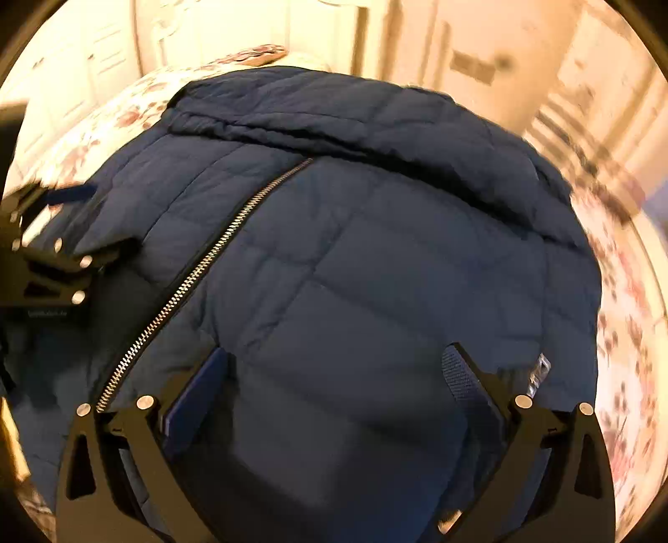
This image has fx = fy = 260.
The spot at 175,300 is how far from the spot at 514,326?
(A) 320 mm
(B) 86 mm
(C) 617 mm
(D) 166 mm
D

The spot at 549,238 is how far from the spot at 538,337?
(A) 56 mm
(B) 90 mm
B

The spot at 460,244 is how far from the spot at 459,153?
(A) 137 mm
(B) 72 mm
B

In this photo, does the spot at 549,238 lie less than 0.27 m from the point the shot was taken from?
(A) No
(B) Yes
B

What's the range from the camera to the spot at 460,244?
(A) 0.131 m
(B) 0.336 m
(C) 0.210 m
A

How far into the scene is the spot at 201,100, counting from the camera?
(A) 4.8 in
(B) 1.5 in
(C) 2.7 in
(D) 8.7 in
D

